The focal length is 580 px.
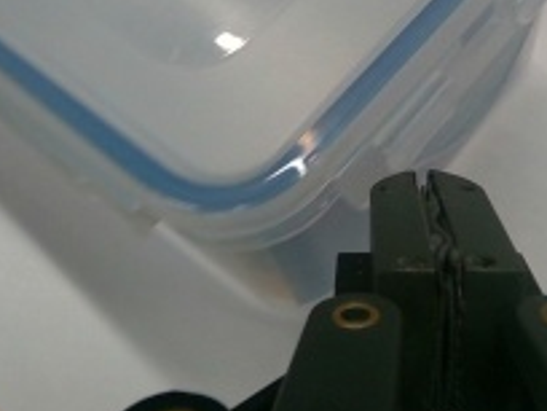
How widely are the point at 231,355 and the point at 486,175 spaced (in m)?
0.084

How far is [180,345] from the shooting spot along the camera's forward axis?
0.515 ft

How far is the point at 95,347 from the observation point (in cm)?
16.3

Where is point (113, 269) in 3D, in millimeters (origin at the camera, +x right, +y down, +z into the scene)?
(-43, 18, 172)

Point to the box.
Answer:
(207, 28)

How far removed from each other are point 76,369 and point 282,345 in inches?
2.13

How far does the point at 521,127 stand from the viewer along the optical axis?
6.34 inches

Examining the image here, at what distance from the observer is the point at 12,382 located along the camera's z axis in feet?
0.537

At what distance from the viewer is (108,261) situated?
0.570 ft

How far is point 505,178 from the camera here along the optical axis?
0.155 meters

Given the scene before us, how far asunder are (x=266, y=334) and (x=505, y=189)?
75mm

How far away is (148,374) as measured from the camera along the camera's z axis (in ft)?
0.510

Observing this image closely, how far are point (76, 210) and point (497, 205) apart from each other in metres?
0.122

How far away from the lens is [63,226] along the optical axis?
183mm

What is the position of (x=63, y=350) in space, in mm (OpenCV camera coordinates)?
(-54, 38, 164)
